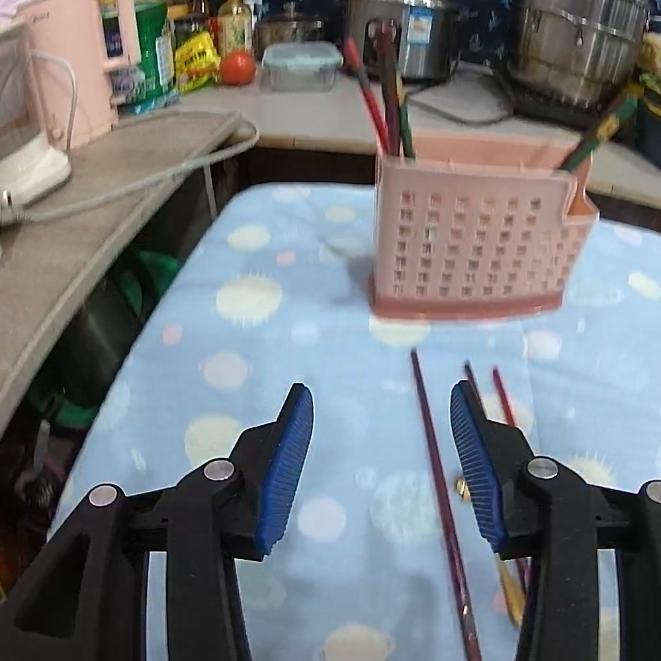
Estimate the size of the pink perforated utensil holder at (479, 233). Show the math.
Actual span ≈ 15.9 cm
Edges: (481, 318), (489, 133)
Apparent span = √((489 − 481)² + (318 − 133)²) = 185 px
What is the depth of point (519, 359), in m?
0.32
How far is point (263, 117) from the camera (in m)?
0.59
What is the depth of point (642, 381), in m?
0.30
